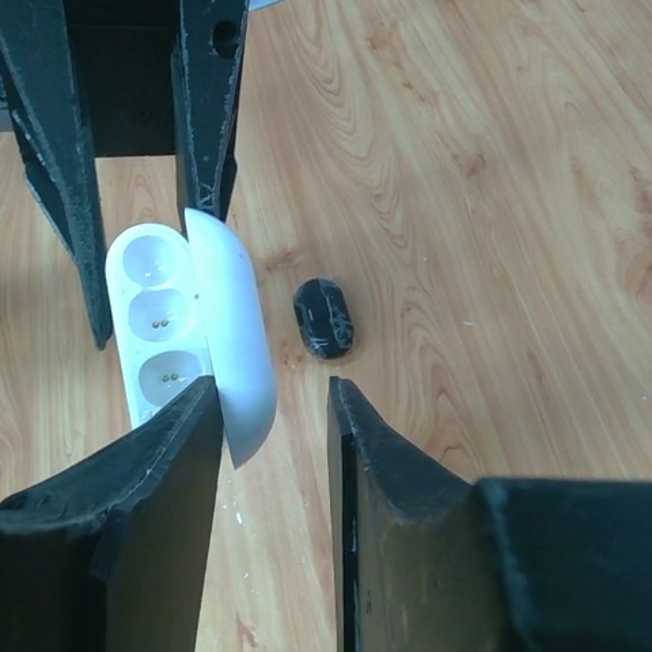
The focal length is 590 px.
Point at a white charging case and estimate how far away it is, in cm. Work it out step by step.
Pixel: (184, 284)
Opposite edges: (119, 355), (263, 328)
Size in pixels = √((263 − 119)² + (355 − 328)²) = 147 px
Physical size ≈ 3.6 cm
Depth = focal length × physical size / size in pixels = 590 × 3.6 / 147 = 14.4 cm
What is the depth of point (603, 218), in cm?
44.8
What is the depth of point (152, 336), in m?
0.15
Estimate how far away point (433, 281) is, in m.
0.46
